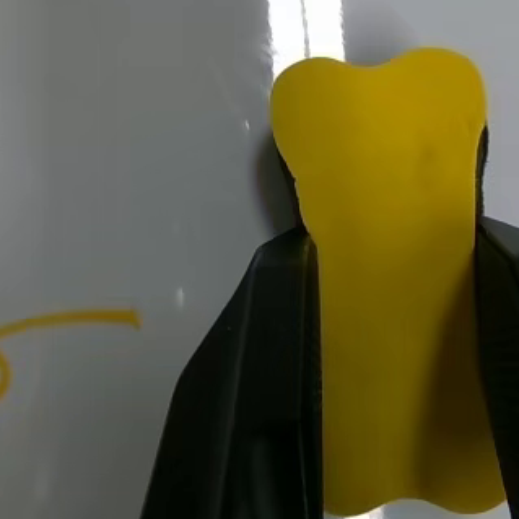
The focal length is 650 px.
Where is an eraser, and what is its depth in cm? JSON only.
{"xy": [394, 272], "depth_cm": 9.0}
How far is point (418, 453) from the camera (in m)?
0.090
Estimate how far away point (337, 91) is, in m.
0.094
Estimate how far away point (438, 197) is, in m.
0.092
